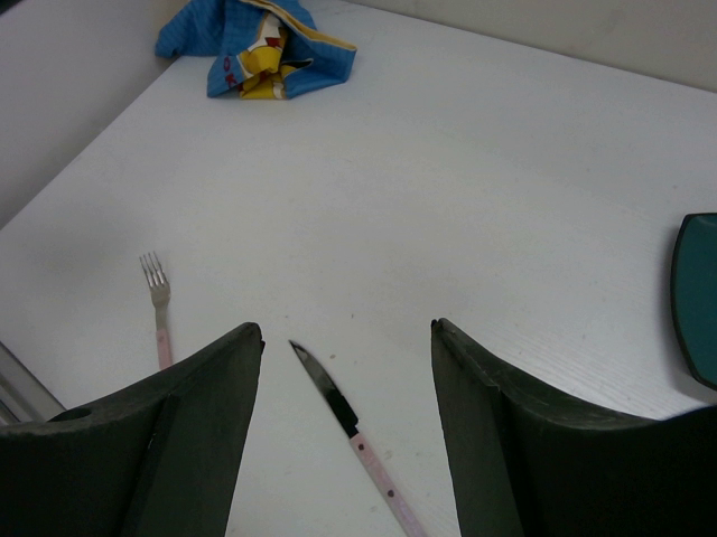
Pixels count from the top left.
the fork at (159, 302) depth value	51.5 centimeters
the spot at pixel (197, 100) z distance from camera	66.8 centimeters
distance the knife at (353, 431) to the spot at pixel (473, 63)	49.4 centimeters
range the fork at (159, 302) to the spot at pixel (388, 464)	31.7 centimeters
3D dist the spot at pixel (191, 472) to the spot at pixel (205, 470)	0.8 centimeters
the spot at pixel (413, 46) vs the knife at (353, 431) nearer camera	The knife at (353, 431)
